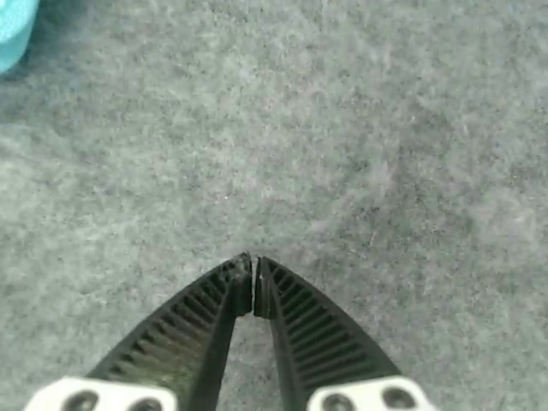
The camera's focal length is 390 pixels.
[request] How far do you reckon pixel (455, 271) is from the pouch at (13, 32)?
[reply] About 18.5cm.
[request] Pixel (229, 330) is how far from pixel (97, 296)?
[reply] About 5.5cm.
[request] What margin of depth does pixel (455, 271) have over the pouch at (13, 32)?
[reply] About 3.4cm.
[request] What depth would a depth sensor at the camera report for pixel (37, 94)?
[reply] About 14.0cm.
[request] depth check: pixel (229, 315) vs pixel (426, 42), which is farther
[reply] Pixel (426, 42).
